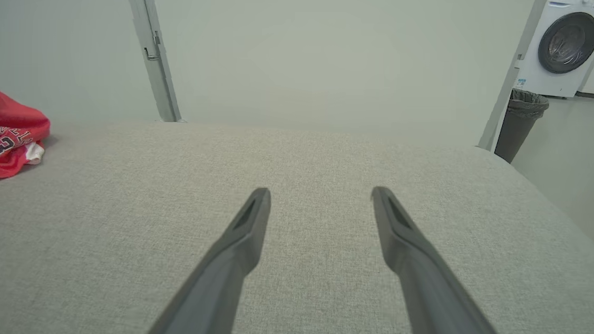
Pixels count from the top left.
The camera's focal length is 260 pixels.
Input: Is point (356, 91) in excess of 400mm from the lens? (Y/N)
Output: Y
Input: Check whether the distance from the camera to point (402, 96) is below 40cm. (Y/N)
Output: N
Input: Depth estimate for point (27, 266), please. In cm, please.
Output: 22.1
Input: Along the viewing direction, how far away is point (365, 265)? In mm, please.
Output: 223
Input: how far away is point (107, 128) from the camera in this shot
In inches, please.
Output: 18.4
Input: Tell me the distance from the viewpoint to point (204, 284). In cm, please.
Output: 6.6
